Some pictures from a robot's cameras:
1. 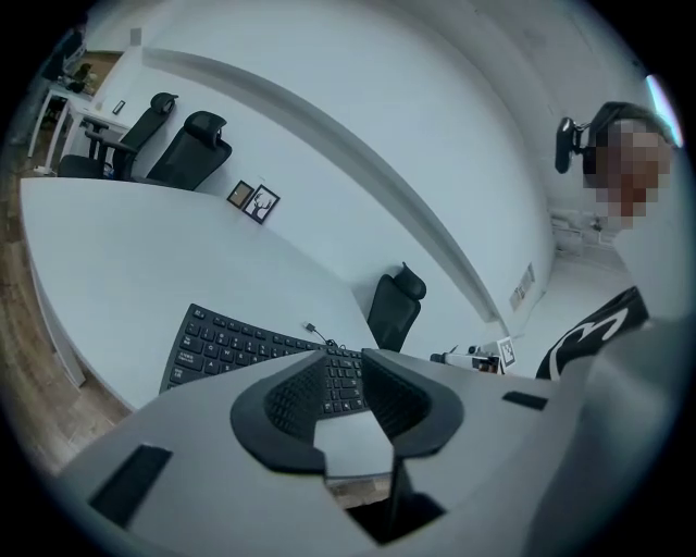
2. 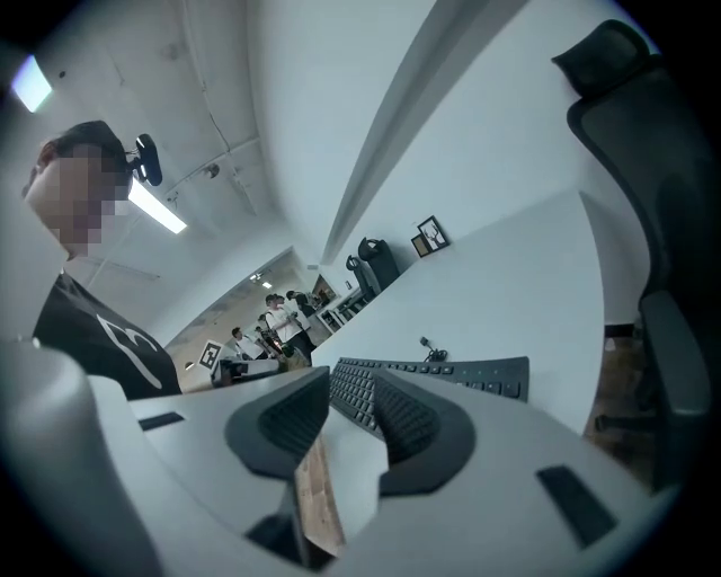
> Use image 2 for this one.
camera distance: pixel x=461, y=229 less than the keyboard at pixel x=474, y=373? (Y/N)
N.
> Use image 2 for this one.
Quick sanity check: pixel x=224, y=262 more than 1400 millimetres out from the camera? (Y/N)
Y.
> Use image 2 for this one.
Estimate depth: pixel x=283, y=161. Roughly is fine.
1496 millimetres.
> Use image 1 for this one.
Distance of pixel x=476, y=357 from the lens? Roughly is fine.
256 millimetres.
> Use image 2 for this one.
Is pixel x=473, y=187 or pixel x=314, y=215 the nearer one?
Pixel x=473, y=187.
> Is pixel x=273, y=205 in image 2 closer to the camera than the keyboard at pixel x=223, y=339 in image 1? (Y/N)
N.
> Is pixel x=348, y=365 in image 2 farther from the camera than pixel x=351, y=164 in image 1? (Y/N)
N.
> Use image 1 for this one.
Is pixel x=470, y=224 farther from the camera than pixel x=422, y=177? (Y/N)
Y.
